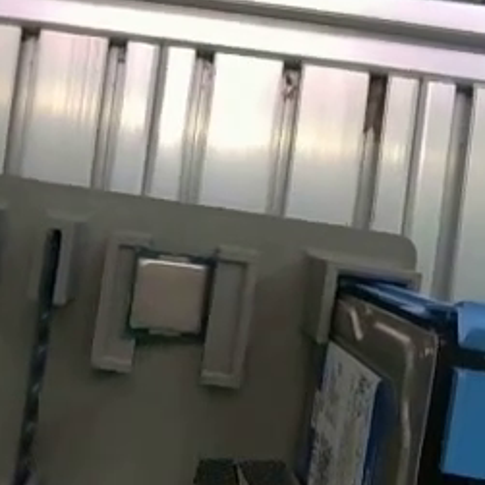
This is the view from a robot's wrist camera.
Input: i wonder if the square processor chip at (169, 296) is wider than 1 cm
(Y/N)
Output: Y
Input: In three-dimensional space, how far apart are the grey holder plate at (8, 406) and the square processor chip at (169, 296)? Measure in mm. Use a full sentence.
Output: Taking depth into account, the grey holder plate at (8, 406) and the square processor chip at (169, 296) are 86 mm apart.
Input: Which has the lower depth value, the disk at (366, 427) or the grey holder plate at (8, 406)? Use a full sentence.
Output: In this photo, of the disk at (366, 427) and the grey holder plate at (8, 406), the one closer to the camera is the disk.
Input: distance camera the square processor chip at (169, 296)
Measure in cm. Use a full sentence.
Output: The square processor chip at (169, 296) appears at a camera distance of 32.9 cm.
